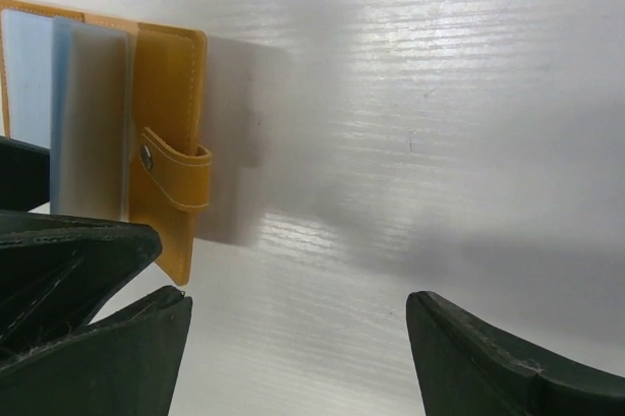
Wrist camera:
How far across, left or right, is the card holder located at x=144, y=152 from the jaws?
Roughly 6.6 centimeters to the left.
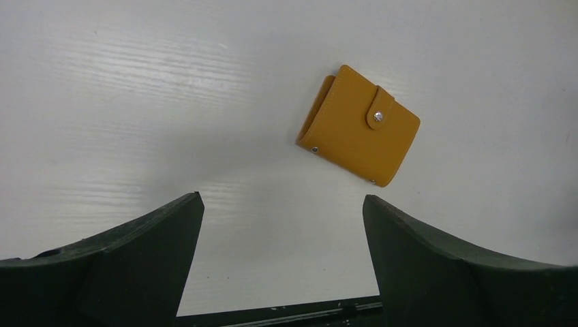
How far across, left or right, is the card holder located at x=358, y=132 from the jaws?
Roughly 6.2 centimeters to the right.
